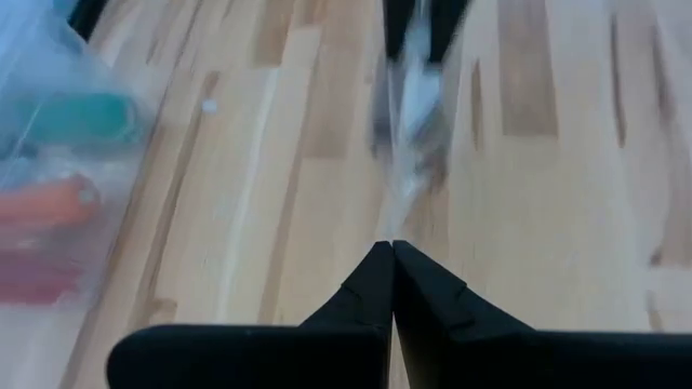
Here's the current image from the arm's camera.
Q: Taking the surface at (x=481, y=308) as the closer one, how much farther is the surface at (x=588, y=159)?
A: approx. 217 mm
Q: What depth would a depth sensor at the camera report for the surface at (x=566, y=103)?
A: approx. 302 mm
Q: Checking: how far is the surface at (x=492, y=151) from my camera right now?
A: approx. 297 mm
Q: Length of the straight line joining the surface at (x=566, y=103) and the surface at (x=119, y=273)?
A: approx. 422 mm
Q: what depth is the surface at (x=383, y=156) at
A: approx. 313 mm
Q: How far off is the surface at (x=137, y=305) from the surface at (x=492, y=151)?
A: approx. 329 mm
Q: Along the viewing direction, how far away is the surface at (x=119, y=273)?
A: approx. 309 mm
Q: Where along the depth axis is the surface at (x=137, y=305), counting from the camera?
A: approx. 295 mm
